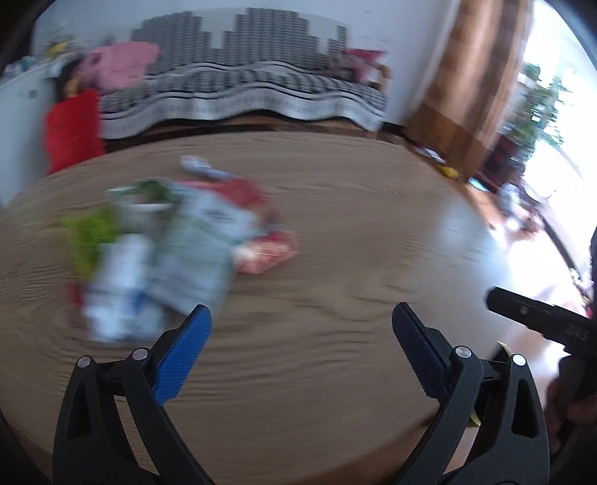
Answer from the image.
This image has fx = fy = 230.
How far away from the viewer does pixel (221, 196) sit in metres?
0.222 m.

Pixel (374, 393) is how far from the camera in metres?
0.163 m.

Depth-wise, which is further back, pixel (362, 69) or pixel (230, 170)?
Pixel (362, 69).

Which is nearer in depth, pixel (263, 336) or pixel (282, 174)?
Pixel (263, 336).

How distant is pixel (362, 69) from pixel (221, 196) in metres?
1.194 m.

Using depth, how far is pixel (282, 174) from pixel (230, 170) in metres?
0.084 m.

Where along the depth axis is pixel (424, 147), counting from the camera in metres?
1.861 m.

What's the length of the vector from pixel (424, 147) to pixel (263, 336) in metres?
2.329 m.

